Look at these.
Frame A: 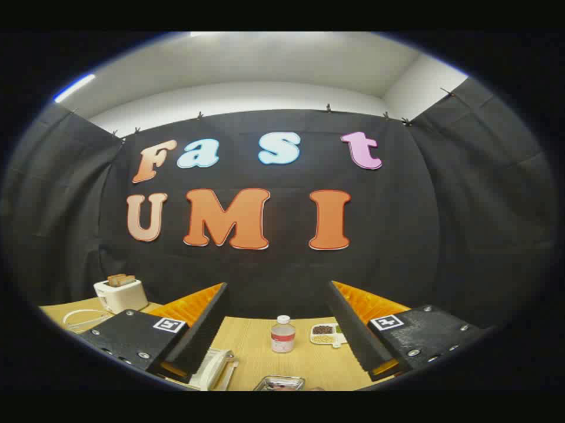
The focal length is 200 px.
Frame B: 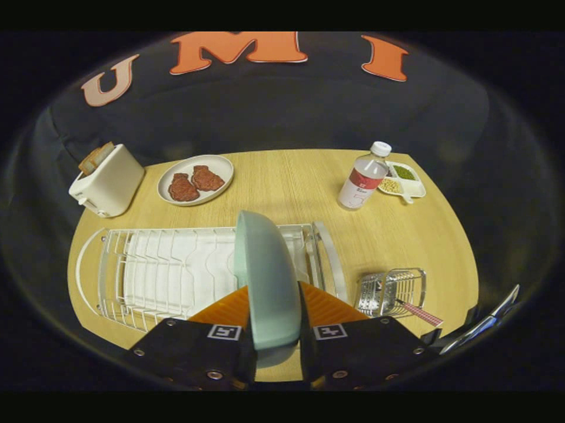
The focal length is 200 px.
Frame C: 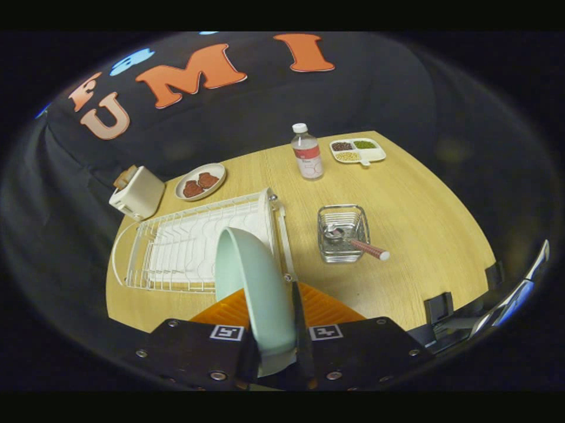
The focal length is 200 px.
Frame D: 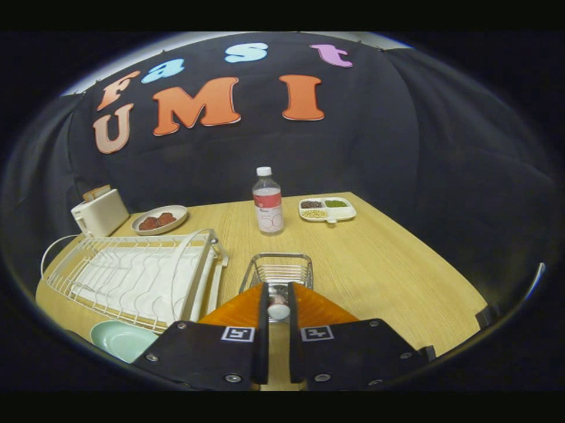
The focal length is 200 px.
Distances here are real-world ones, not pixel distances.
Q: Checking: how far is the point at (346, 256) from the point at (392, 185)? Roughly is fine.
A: 54 centimeters
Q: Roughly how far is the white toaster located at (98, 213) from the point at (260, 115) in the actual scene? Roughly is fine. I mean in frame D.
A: 64 centimeters
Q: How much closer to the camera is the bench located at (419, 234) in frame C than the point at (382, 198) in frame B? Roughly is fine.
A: 9 centimeters
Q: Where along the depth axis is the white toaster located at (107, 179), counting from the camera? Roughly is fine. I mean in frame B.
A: 31 centimeters
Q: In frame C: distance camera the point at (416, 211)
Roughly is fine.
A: 40 centimeters
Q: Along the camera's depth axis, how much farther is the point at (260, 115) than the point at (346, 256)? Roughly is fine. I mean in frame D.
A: 26 centimeters
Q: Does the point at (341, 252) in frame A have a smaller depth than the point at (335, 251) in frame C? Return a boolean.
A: false
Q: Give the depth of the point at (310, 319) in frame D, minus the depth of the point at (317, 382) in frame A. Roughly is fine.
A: -21 centimeters
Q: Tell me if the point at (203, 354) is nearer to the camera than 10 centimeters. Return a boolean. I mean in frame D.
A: true
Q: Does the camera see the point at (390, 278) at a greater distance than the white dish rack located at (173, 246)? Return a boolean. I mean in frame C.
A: false
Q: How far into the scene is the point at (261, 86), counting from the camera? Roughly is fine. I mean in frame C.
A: 55 centimeters
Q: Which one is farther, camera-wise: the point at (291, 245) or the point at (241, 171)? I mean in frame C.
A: the point at (241, 171)
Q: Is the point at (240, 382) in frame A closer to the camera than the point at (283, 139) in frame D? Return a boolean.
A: true
